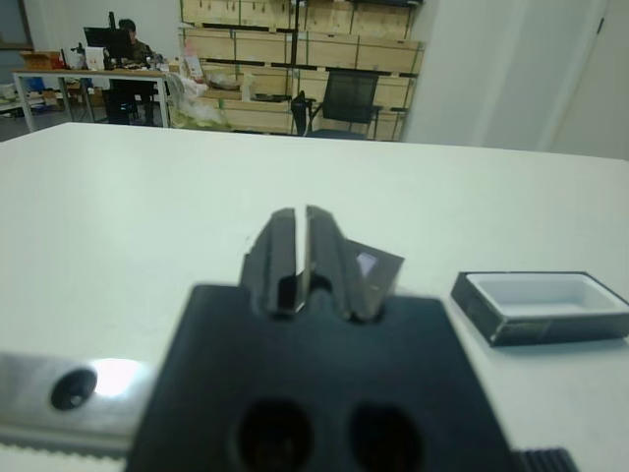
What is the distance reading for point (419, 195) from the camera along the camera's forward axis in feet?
1.263

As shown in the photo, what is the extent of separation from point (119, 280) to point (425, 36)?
3214 mm

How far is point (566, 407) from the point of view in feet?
0.457

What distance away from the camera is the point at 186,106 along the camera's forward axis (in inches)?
98.89

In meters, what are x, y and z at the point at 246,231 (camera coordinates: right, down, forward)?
(-0.048, -0.006, 0.272)

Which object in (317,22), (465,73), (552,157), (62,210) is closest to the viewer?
(62,210)

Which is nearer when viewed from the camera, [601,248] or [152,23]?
[601,248]

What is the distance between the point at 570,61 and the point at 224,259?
2.644m

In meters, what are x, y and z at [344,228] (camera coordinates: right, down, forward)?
(0.047, -0.009, 0.291)

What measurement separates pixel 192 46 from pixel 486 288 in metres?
3.162

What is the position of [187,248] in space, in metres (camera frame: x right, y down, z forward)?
(-0.092, 0.009, 0.243)

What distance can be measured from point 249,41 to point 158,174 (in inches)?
108.18

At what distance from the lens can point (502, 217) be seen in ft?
1.107

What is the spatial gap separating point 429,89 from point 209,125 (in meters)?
1.983

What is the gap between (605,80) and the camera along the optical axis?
1.614 m

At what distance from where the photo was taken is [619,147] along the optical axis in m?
1.527

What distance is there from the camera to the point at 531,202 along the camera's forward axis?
39.0 centimetres

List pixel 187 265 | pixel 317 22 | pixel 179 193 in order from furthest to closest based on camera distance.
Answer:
1. pixel 317 22
2. pixel 179 193
3. pixel 187 265

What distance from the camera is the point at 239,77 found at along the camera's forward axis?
2.649 m

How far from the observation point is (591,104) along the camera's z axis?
1.722 m

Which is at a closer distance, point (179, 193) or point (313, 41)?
point (179, 193)

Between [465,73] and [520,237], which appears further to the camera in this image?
[465,73]

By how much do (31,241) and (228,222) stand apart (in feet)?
0.526
